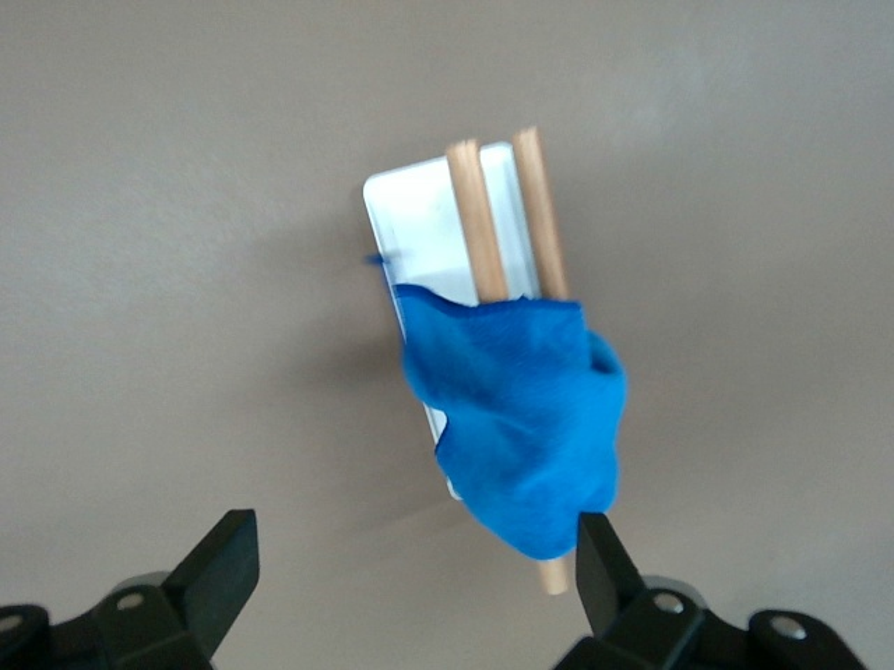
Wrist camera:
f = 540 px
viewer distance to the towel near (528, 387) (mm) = 260
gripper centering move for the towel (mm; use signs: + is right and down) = +47, -31
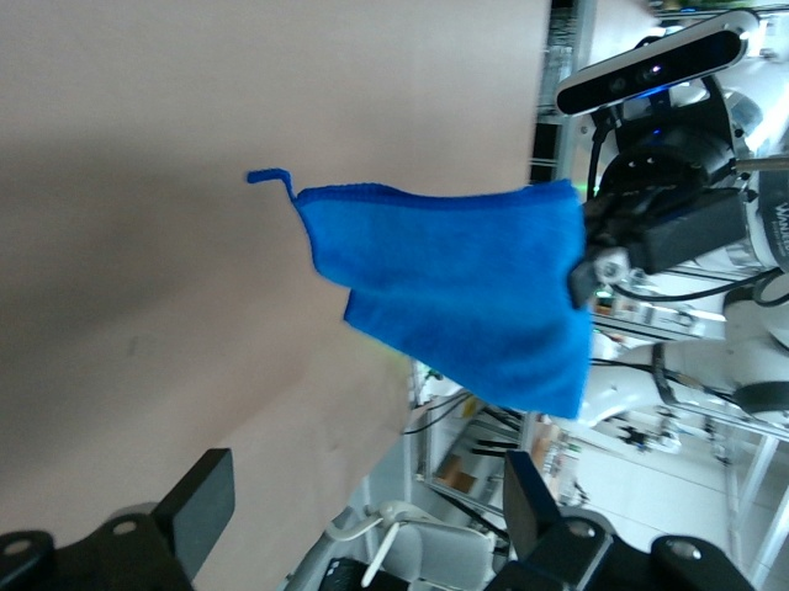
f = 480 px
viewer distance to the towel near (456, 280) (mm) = 289
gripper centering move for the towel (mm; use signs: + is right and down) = +45, -64
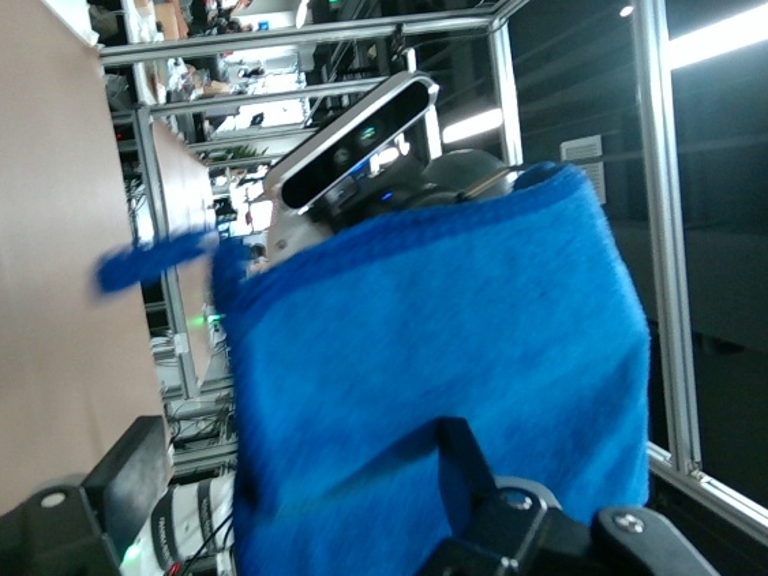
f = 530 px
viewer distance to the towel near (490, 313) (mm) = 157
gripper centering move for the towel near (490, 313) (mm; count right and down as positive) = +56, -45
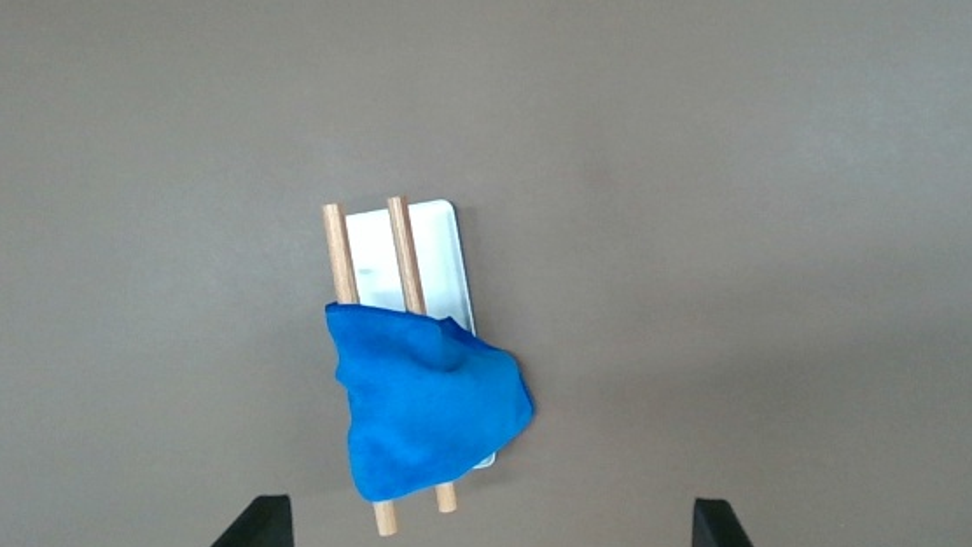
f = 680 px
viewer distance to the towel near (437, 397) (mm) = 498
